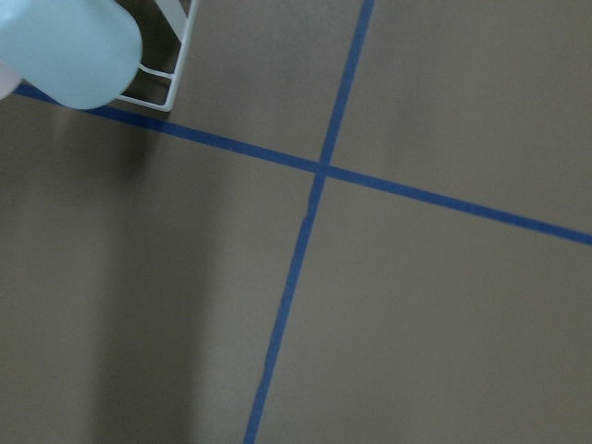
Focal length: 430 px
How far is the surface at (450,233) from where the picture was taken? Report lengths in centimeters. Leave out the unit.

38.2

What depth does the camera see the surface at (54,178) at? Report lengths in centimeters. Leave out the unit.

36.0

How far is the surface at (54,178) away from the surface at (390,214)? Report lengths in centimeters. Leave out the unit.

29.0

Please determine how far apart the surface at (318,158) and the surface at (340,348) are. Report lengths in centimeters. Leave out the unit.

17.0

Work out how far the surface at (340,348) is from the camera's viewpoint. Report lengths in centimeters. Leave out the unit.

38.3

